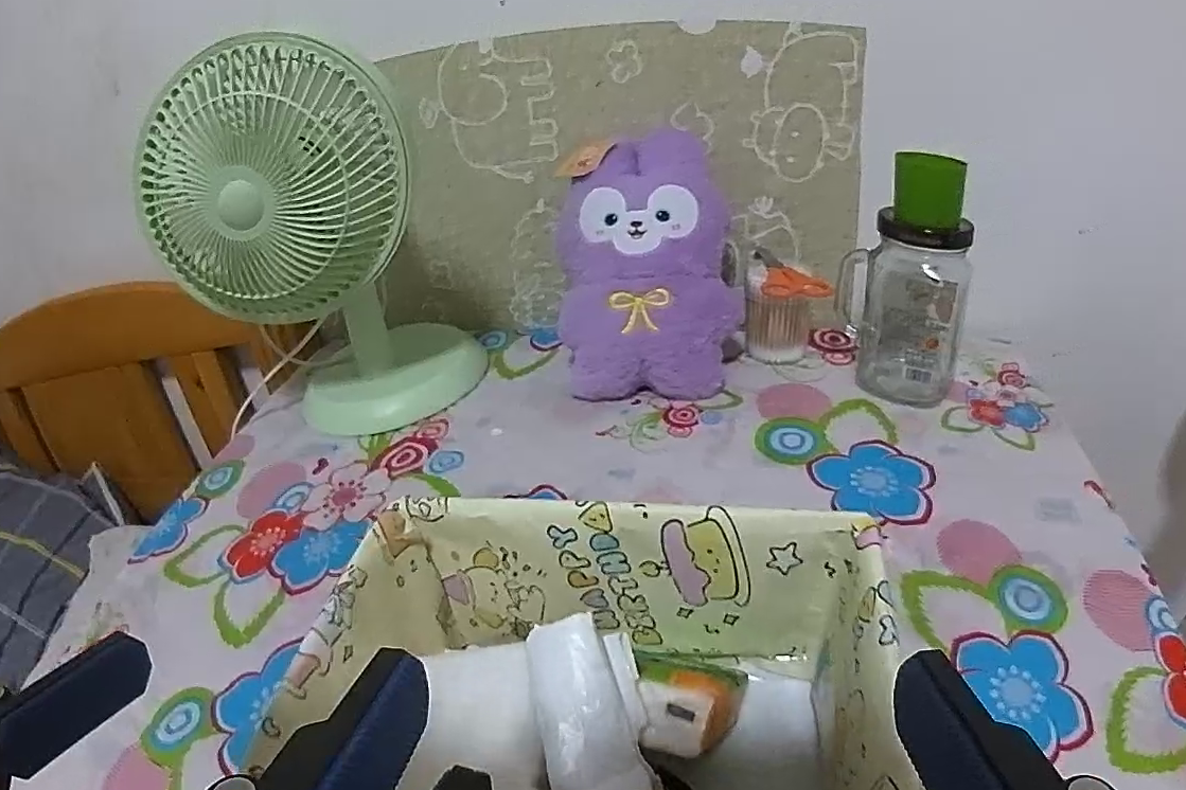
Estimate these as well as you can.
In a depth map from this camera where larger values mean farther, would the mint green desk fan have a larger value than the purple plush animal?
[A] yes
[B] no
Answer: [B] no
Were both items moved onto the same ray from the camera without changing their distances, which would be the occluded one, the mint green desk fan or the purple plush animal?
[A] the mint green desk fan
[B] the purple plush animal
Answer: [B] the purple plush animal
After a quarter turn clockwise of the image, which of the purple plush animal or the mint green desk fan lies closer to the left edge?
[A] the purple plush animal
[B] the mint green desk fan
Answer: [A] the purple plush animal
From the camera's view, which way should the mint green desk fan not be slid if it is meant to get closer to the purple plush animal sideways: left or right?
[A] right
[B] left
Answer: [B] left
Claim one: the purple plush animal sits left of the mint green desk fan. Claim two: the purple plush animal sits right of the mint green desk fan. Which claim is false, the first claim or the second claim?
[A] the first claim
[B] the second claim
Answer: [A] the first claim
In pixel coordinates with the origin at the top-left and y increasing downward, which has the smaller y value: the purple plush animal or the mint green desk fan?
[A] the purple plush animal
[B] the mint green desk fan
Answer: [B] the mint green desk fan
